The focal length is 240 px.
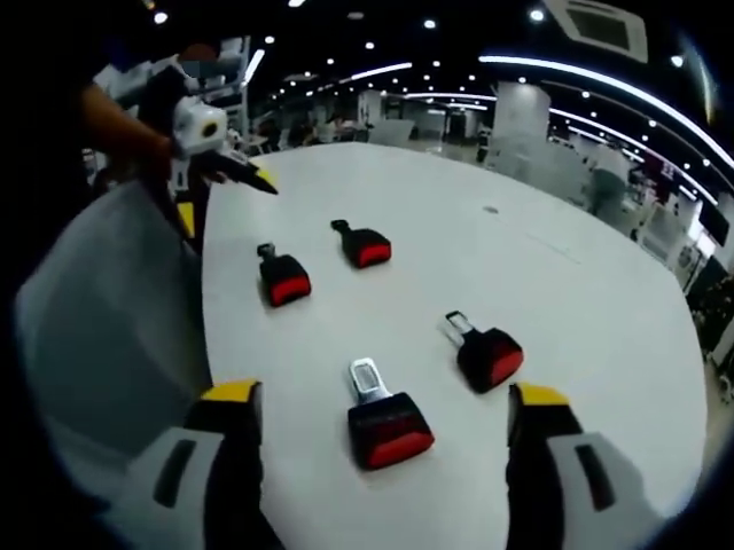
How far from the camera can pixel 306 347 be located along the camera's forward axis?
21.1cm

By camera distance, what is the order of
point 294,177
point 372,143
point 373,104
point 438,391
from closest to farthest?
point 438,391
point 294,177
point 372,143
point 373,104

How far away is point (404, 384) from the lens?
18.5cm

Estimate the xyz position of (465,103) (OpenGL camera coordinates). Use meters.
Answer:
(2.087, 4.101, -4.224)

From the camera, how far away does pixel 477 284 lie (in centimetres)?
29.5

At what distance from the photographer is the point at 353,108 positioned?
4.761 m

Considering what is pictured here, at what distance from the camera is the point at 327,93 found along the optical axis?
14.659 ft

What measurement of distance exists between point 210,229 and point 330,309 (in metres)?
0.373

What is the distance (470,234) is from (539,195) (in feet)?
2.146

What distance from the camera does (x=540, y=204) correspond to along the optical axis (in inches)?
25.94

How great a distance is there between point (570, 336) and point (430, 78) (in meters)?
6.235

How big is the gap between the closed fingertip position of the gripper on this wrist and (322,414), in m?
0.069

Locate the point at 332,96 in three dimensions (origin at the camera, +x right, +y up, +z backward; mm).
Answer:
(-1038, 4427, -4538)

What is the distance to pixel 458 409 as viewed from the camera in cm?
16.4

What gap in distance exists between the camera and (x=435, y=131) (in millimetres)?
4832

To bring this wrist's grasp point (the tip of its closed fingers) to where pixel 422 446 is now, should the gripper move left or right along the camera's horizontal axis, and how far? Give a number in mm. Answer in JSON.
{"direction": "right", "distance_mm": 27}

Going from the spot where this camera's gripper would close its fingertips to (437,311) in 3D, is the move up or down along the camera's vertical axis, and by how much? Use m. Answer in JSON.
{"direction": "up", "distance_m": 0.028}

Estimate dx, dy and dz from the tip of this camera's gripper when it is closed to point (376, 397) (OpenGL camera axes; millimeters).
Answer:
(-3, -28, -45)

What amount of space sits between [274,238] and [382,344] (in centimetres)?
27.2

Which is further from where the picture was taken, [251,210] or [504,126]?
[504,126]

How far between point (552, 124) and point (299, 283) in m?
5.399

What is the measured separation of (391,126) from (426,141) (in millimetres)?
4383

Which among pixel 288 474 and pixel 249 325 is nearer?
pixel 288 474

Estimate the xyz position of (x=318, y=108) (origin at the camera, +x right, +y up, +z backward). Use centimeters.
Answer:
(-136.4, 413.1, -462.2)

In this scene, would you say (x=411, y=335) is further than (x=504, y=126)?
No

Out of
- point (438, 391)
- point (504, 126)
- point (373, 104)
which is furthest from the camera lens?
point (373, 104)

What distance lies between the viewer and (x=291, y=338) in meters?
0.219
